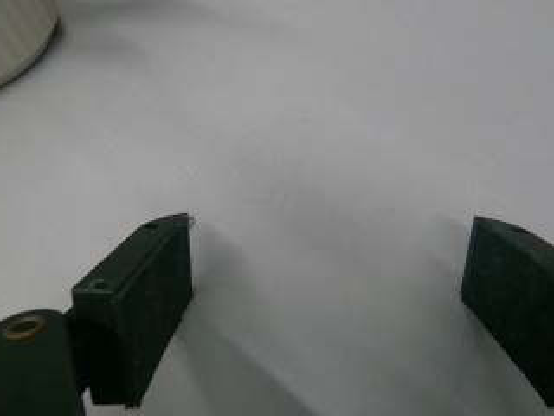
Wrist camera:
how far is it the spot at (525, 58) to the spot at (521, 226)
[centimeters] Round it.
The spot at (525, 58) and the spot at (521, 226) are 8cm apart.
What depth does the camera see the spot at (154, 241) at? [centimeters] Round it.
In camera coordinates, the spot at (154, 241) has a depth of 7cm.
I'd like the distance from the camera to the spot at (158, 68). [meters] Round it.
Seen from the camera, the spot at (158, 68) lies at a depth of 0.15m.
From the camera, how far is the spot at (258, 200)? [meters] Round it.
Looking through the camera, the spot at (258, 200) is about 0.12m away.
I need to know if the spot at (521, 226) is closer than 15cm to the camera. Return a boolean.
True
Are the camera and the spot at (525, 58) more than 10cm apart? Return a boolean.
True
